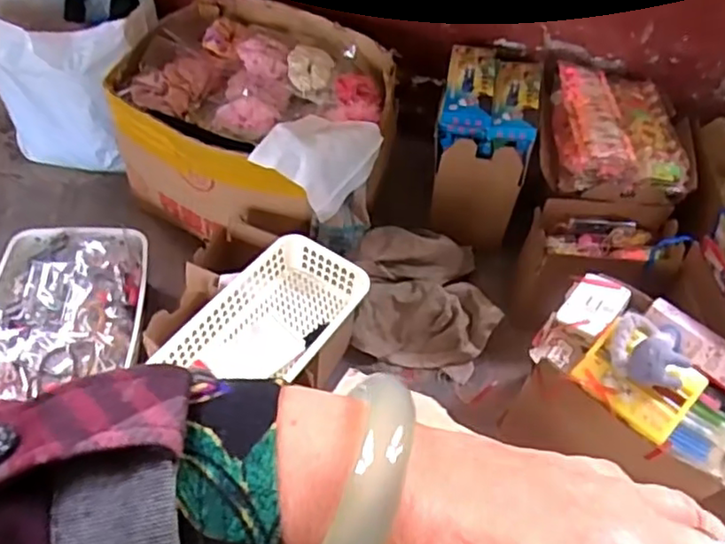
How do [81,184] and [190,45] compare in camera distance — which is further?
[81,184]

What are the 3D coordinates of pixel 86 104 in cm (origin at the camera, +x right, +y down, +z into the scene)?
(-44.0, -26.8, 103.1)

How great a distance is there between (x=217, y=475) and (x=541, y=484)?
0.082m

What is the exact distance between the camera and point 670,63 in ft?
3.545

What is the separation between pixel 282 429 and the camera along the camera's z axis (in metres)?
0.164

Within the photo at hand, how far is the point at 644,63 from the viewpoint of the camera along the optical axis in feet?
3.552

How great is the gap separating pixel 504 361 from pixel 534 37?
0.539 metres

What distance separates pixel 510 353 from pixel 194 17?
71.5cm

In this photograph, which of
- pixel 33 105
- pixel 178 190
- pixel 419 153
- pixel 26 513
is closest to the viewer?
pixel 26 513

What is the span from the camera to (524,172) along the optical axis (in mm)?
977

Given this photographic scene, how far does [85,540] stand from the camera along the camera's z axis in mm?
149

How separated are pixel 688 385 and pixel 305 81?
25.40 inches

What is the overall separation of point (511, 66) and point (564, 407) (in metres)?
0.573

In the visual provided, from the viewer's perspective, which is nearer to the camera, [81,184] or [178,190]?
[178,190]

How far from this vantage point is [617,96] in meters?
1.025

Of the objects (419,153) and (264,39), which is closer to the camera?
(264,39)

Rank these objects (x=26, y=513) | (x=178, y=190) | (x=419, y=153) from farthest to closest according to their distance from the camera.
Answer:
1. (x=419, y=153)
2. (x=178, y=190)
3. (x=26, y=513)

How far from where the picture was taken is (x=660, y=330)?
2.378 ft

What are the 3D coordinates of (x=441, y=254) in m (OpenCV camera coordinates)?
(0.123, -0.027, 1.005)

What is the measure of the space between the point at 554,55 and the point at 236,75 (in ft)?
1.743

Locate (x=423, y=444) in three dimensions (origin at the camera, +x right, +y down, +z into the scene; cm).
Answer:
(1.7, 4.7, 17.7)

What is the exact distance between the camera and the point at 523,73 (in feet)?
3.372

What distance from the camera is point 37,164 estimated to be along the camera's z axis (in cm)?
114.1
